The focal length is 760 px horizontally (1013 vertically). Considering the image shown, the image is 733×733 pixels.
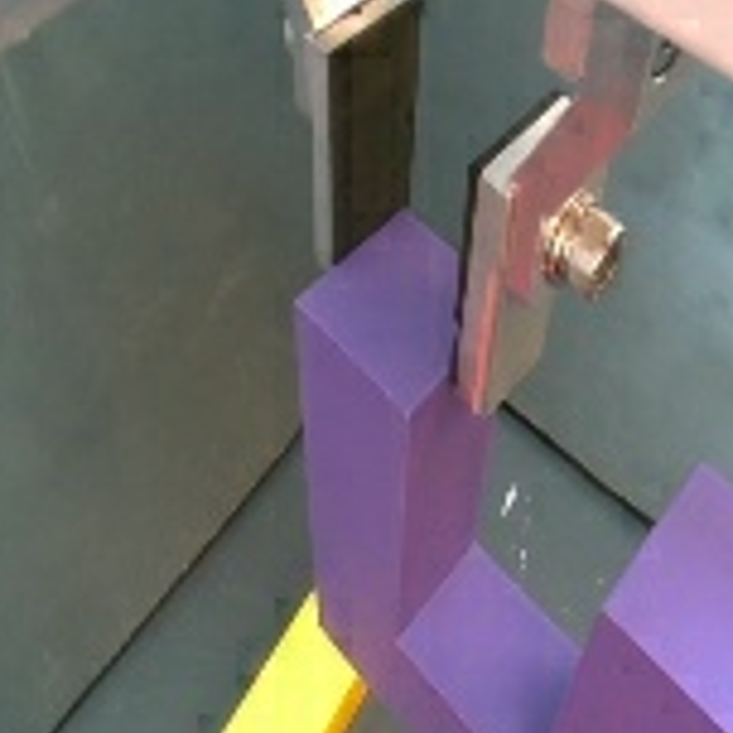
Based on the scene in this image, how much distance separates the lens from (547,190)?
121 millimetres

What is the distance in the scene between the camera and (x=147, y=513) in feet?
1.294

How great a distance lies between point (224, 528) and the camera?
1.401 ft

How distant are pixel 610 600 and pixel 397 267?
2.73 inches

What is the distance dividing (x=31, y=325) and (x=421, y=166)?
24.2 centimetres

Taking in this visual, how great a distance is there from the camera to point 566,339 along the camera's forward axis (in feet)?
1.473

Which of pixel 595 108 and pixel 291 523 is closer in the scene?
pixel 595 108

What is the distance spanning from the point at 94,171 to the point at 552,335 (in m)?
0.263

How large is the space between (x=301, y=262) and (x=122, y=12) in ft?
0.452

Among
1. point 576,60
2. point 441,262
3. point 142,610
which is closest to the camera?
point 576,60

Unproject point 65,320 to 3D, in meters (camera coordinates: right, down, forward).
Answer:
(-0.147, -0.016, 0.373)

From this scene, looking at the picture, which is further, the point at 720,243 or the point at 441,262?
the point at 720,243

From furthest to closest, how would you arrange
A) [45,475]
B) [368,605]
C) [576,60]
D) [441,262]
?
[45,475], [368,605], [441,262], [576,60]

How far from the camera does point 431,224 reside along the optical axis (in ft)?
1.581

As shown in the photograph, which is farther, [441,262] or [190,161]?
[190,161]

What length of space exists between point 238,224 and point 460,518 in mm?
272

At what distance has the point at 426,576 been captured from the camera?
19.4 centimetres

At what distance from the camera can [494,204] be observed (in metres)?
0.120

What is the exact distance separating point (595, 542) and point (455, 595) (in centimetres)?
24.8

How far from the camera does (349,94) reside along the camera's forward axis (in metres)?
0.147

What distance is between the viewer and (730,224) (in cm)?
40.9

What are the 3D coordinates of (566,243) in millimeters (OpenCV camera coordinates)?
(32, -15, 123)

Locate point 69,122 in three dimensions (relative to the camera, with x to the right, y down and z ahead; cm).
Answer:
(-14.5, -8.9, 37.8)
